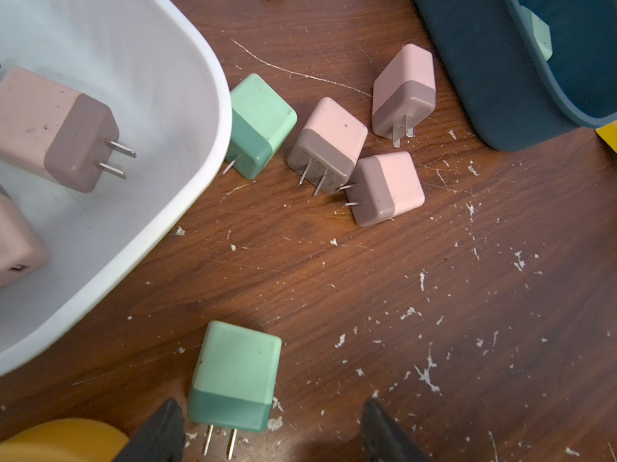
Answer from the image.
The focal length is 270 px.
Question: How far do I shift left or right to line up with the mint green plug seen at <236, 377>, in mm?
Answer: Left 16 millimetres.

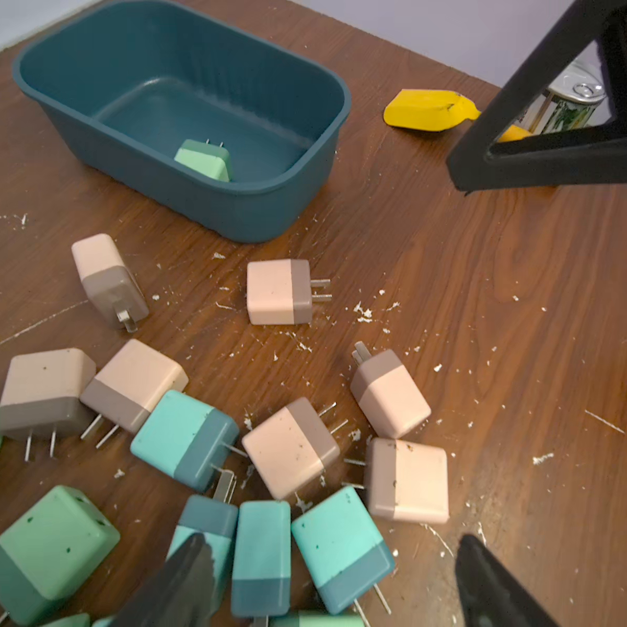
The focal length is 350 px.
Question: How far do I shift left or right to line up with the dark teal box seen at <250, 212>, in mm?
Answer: Left 56 millimetres.

